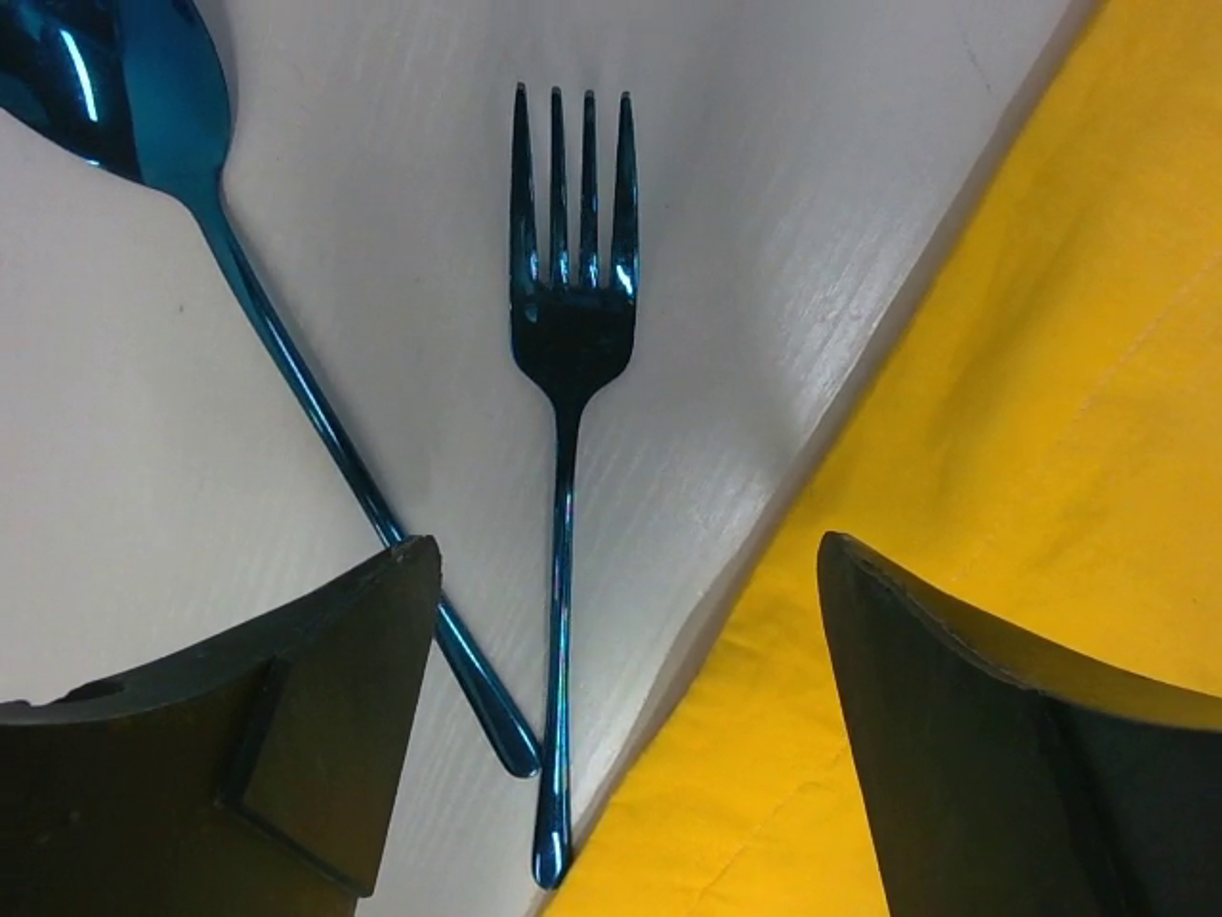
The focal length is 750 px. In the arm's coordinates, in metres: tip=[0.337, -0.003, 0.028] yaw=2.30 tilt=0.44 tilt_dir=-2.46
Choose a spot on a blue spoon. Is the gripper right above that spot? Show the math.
Blue spoon: pixel (134, 98)
Spot straight below the gripper: (624, 521)
Gap right in the image ≈ -0.073 m
Gap up in the image ≈ 0.084 m
Image right, in the arm's axes = (cos(yaw), sin(yaw)) = (cos(2.30), sin(2.30)) = (-0.666, 0.746)
Image up, in the arm's axes = (-sin(yaw), cos(yaw)) = (-0.746, -0.666)
Move = gap right * image right + gap up * image up = -0.073 * (-0.666, 0.746) + 0.084 * (-0.746, -0.666) = (-0.014, -0.110) m
Goal = tip + move = (0.337, -0.003) + (-0.014, -0.110) = (0.323, -0.113) m
Length of the move = sqrt((-0.014)^2 + (-0.110)^2) = 0.111 m
Lined up (within 0.02 m)? 0.111 >= 0.02, so no
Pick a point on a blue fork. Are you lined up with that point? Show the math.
Blue fork: pixel (568, 365)
Spot straight below the gripper: (624, 521)
Gap right in the image ≈ -0.011 m
Gap up in the image ≈ 0.036 m
Image right, in the arm's axes = (cos(yaw), sin(yaw)) = (cos(2.30), sin(2.30)) = (-0.666, 0.746)
Image up, in the arm's axes = (-sin(yaw), cos(yaw)) = (-0.746, -0.666)
Move = gap right * image right + gap up * image up = -0.011 * (-0.666, 0.746) + 0.036 * (-0.746, -0.666) = (-0.020, -0.032) m
Goal = tip + move = (0.337, -0.003) + (-0.020, -0.032) = (0.317, -0.035) m
Length of the move = sqrt((-0.020)^2 + (-0.032)^2) = 0.038 m
Lined up (within 0.02 m)? 0.038 >= 0.02, so no
